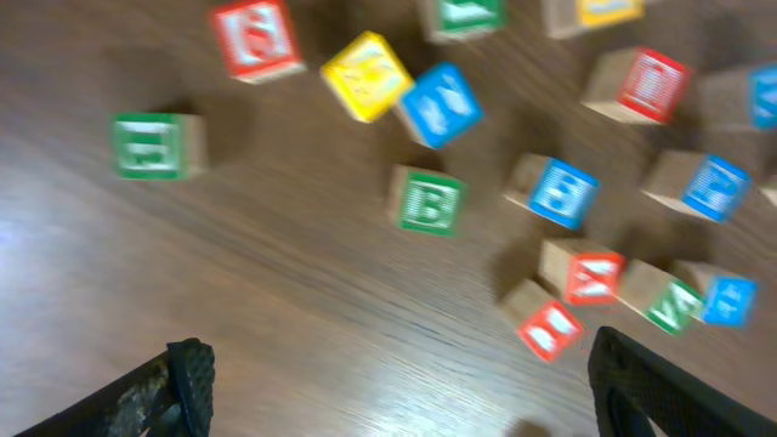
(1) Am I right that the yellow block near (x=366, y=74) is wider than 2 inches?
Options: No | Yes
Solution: No
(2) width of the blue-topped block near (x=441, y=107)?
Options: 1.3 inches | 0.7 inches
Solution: 1.3 inches
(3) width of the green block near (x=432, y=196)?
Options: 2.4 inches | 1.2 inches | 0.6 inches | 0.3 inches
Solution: 1.2 inches
